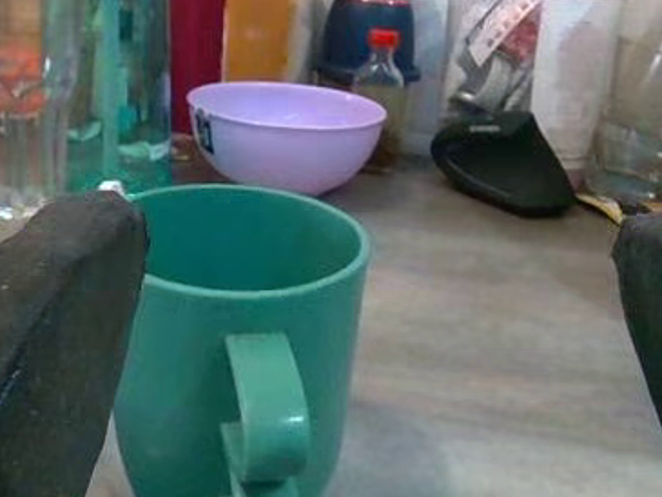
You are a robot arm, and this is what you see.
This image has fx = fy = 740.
* **shallower of the spot at pixel (396,302) and the teal mug at (240,387):** teal mug at (240,387)
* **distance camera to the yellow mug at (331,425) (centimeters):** No yellow mug in this image.
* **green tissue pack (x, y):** Not visible.
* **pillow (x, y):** Can't see any pillow.
